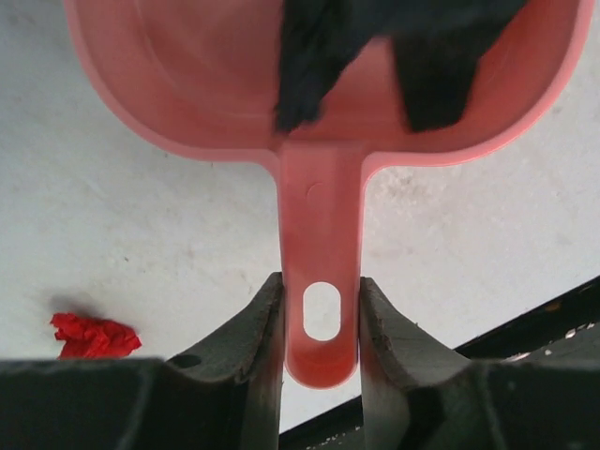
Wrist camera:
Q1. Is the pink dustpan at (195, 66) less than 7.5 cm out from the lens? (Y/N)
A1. N

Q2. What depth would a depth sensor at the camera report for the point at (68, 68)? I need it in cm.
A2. 15.9 cm

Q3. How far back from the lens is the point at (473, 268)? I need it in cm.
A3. 19.5 cm

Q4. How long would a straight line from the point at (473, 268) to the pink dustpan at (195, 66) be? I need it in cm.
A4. 15.4 cm

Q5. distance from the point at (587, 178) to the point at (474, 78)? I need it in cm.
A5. 8.4 cm

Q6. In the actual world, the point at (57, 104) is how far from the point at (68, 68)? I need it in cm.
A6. 1.7 cm

